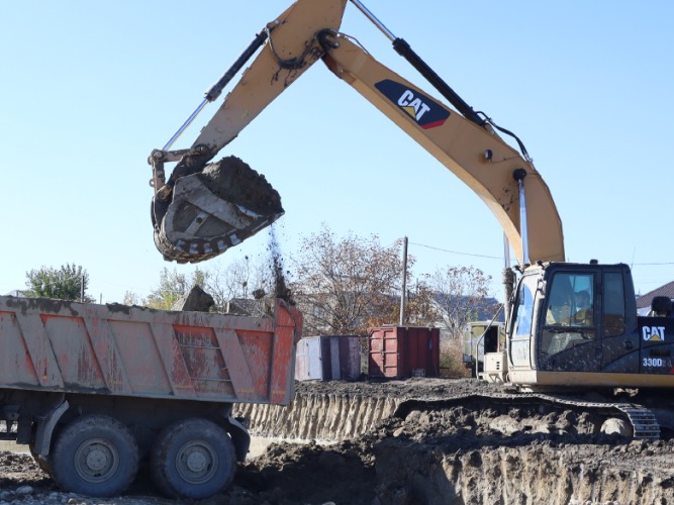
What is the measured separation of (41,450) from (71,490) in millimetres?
562

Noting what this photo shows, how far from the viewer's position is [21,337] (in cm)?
1238

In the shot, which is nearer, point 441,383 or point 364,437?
point 364,437

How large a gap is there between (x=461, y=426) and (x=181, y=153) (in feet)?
17.5

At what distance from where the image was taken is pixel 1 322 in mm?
12314

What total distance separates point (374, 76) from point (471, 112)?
4.66 feet

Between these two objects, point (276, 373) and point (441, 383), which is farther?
point (441, 383)

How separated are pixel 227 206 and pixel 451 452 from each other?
3881 millimetres

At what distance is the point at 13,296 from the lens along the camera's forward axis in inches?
490

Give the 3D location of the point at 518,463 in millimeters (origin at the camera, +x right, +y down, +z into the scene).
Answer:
(1956, 2281, 12345)

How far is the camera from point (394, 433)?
15.8 meters

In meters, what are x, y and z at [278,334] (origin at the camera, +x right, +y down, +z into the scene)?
(-0.70, 0.99, 13.45)

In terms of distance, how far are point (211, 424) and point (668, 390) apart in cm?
634

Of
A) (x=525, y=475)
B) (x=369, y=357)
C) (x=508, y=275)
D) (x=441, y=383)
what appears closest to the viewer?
(x=525, y=475)

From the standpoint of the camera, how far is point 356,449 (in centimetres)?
1503

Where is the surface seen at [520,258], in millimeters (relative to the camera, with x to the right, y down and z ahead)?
(2437, 83, 15386)

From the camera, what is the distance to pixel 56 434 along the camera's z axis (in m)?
12.6

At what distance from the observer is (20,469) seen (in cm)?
1473

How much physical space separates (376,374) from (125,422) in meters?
20.0

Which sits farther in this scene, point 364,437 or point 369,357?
point 369,357

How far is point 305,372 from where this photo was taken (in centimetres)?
3221

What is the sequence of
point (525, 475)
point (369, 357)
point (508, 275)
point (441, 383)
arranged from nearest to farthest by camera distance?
point (525, 475), point (508, 275), point (441, 383), point (369, 357)

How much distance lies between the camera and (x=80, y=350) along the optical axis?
12568 mm
